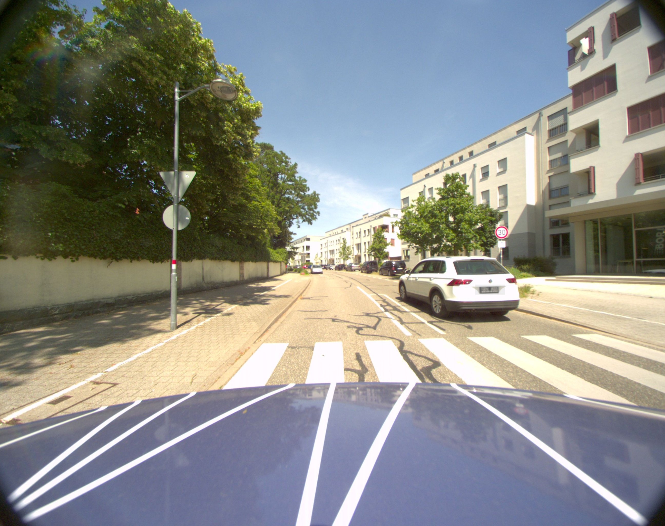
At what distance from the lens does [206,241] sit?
1185 centimetres

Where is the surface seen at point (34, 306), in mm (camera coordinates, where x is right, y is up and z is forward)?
(-7060, -964, 5501)

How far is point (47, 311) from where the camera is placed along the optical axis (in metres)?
5.72

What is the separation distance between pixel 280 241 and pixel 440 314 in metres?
40.7

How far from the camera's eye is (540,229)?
23.3m

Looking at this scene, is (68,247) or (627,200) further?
(627,200)

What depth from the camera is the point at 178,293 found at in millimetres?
9668

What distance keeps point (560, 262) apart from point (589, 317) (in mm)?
21497

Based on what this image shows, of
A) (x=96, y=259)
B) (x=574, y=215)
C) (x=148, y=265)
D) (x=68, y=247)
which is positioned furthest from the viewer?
(x=574, y=215)

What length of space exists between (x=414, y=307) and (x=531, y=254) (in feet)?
73.9

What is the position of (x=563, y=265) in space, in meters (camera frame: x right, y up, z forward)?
(21.36, -0.01, 21.73)

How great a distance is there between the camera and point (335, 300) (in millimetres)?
10280

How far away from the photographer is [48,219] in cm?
552

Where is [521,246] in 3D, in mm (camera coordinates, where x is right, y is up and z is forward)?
(18934, 1948, 23577)

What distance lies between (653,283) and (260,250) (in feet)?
71.3

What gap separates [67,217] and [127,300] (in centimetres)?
294

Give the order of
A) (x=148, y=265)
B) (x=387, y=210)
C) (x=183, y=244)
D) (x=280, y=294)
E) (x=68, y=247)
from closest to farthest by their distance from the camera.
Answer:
(x=68, y=247) < (x=148, y=265) < (x=183, y=244) < (x=280, y=294) < (x=387, y=210)

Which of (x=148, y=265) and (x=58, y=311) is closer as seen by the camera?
(x=58, y=311)

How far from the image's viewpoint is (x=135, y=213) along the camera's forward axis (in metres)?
7.86

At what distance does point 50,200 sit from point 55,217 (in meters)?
0.60

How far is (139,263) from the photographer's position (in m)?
7.87

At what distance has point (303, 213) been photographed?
3136cm
